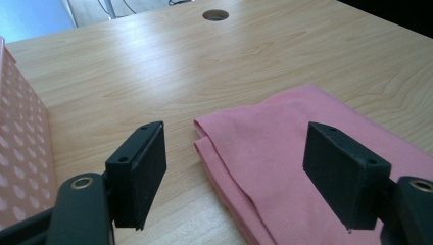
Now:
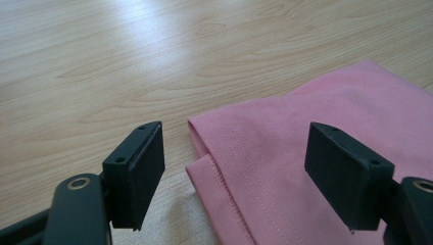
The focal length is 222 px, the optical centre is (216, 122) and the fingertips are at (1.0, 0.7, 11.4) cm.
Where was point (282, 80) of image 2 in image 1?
[255, 96]
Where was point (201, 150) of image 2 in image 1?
[202, 135]
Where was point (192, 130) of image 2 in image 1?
[196, 125]
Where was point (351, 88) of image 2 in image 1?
[297, 100]
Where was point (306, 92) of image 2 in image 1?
[268, 102]
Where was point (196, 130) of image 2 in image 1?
[199, 124]
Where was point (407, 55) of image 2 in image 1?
[340, 80]
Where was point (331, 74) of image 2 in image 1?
[285, 91]
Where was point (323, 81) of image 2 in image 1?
[279, 96]
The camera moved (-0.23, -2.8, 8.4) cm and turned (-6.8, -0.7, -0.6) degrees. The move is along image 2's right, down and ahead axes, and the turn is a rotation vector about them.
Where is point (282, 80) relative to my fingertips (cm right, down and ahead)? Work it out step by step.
Same point in image 1: (255, 96)
Lens distortion: small
Without the rotation = (255, 96) rotated by (6.8, 0.7, 0.6) degrees = (259, 69)
Shift in x = 259 − 282 = -23 px
Pixels from centre = 259 − 216 = 43 px
Depth = (focal length × move right − pixels from centre × move ahead) / shift = (222 × (-0.23) − 43 × 8.4) / (-23) = (-51.06 − 361.2) / (-23) = -412.26 / (-23) = 17.9 cm
Right of the camera = (x − centre x) × depth / focal length = (282 − 216) × 17.9 / 222 = 5.3 cm
Down from the camera = (y − centre y) × depth / focal length = (80 − 122) × 17.9 / 222 = -3.4 cm
From the fingertips = (right, down, depth) − fingertips = (5.3, -3.4, 17.9) − (1.0, 0.7, 11.4) = (4.3, -4.1, 6.5) cm
Between the fingers? no
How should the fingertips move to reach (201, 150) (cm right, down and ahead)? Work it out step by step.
Same point in image 1: (202, 135)
Lens distortion: small
Without the rotation = (202, 135) rotated by (6.8, 0.7, 0.6) degrees = (205, 108)
Shift in y = 108 − 150 = -42 px
Pixels from centre = 108 − 122 = -14 px
Depth = (focal length × move down − pixels from centre × move ahead) / shift = (222 × (-2.8) − (-14) × 8.4) / (-42) = (-621.6 − (-117.6)) / (-42) = -504 / (-42) = 12.0 cm
Right of the camera = (x − centre x) × depth / focal length = (201 − 216) × 12.0 / 222 = -0.8 cm
Down from the camera = (y − centre y) × depth / focal length = (150 − 122) × 12.0 / 222 = 1.5 cm
From the fingertips = (right, down, depth) − fingertips = (-0.8, 1.5, 12.0) − (1.0, 0.7, 11.4) = (-1.8, 0.8, 0.6) cm
Between the fingers? yes
